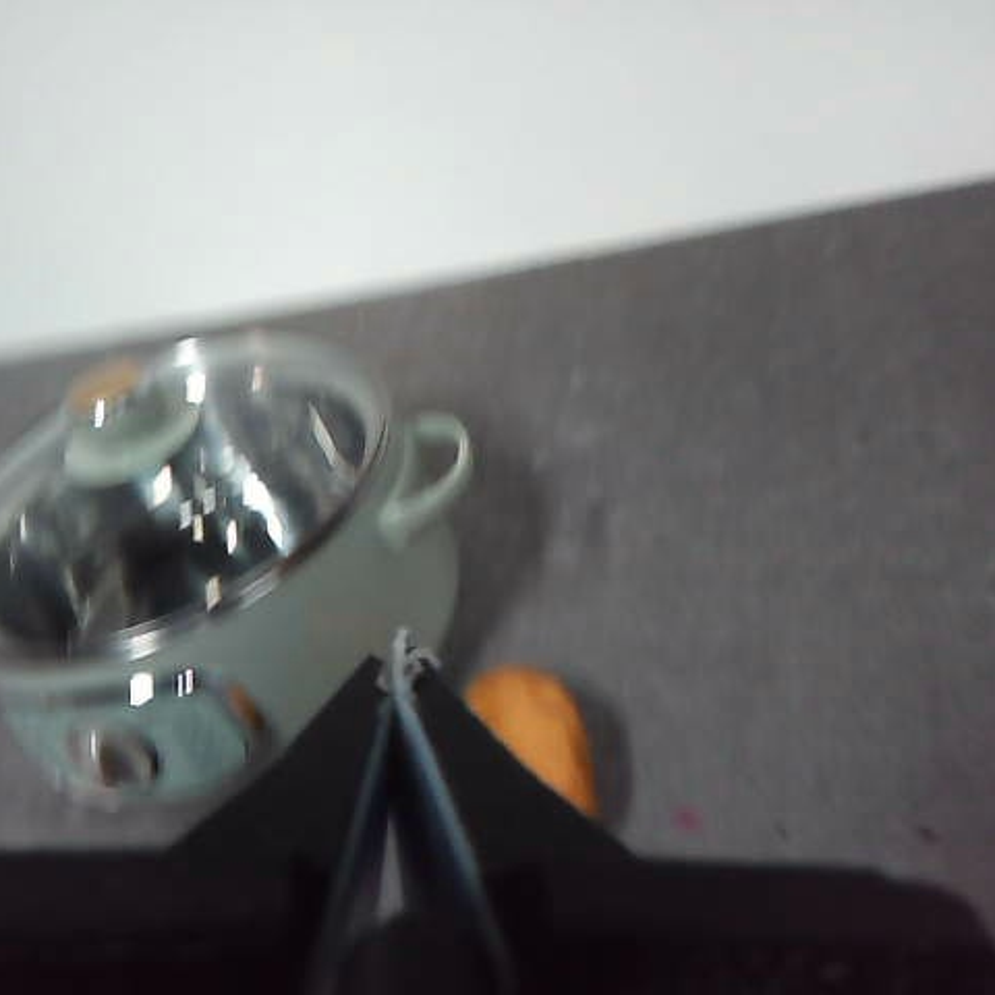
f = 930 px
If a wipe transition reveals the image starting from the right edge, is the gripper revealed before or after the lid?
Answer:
before
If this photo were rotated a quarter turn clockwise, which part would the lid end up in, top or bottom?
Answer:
top
